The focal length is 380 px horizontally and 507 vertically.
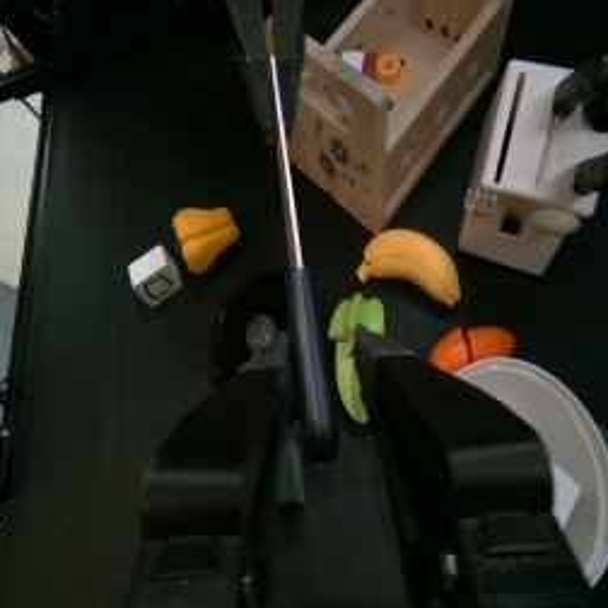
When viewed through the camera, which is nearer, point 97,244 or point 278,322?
point 278,322

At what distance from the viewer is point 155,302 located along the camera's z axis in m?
0.429

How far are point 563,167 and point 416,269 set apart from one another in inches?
5.25

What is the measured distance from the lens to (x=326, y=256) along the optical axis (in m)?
0.416

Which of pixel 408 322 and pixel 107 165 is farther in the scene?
pixel 107 165

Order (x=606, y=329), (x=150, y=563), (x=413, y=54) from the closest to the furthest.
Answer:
(x=150, y=563) < (x=606, y=329) < (x=413, y=54)

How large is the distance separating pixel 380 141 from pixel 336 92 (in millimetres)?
53

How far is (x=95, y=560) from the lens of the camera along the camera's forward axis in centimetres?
34.2

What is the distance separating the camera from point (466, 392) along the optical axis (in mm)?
92

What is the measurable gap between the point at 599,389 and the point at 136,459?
423mm

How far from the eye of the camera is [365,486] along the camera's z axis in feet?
1.066

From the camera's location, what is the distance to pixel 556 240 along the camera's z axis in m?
0.317

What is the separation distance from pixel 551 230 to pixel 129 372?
1.331 feet

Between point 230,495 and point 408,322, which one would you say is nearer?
point 230,495

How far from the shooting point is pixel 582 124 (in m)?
0.256

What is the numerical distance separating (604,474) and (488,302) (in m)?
0.142

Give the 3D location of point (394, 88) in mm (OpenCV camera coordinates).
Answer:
(110, -197, 458)

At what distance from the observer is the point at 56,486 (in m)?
0.376

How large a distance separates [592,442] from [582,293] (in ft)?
0.436

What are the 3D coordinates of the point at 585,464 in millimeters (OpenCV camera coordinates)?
(197, 85, 263)

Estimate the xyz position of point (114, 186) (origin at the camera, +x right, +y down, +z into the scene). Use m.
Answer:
(-0.260, -0.120, 0.517)

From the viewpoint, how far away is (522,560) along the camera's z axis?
0.067m

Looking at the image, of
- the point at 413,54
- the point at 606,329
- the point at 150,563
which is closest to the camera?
the point at 150,563
